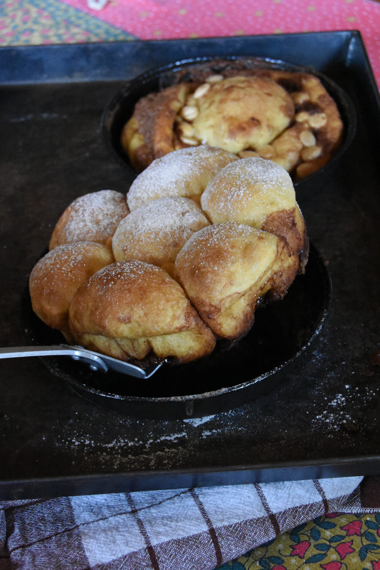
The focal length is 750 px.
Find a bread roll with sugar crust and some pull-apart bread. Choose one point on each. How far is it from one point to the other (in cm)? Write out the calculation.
Bread roll with sugar crust: at (138, 316), depth ≈ 44.7 cm
Pull-apart bread: at (173, 256), depth ≈ 48.3 cm
Offset across the image ≈ 4.2 cm
Depth offset = 48.3 - 44.7 = 3.6 cm
Total distance = √(offset across the image² + depth offset²) = √(4.2² + 3.6²) = 5.5 cm
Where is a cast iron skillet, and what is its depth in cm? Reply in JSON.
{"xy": [213, 369], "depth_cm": 50.6}
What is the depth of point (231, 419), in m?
0.516
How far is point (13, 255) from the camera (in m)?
0.667
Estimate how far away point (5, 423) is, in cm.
52.9
